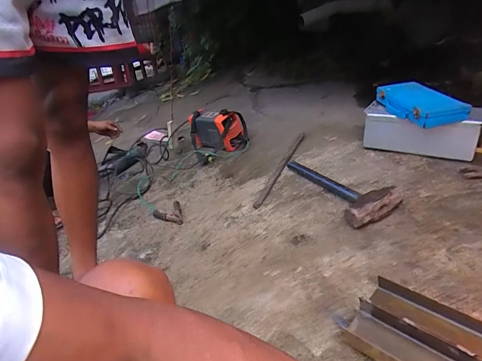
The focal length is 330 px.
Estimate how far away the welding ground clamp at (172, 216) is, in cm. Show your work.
Edge pixels: (152, 213), (182, 213)
Real size ~ 10.7 cm
Size in pixels = 182 - 152 = 30 px
Distance = focal length * real size / size in pixels = 330 * 10.7 / 30 = 117.7 cm
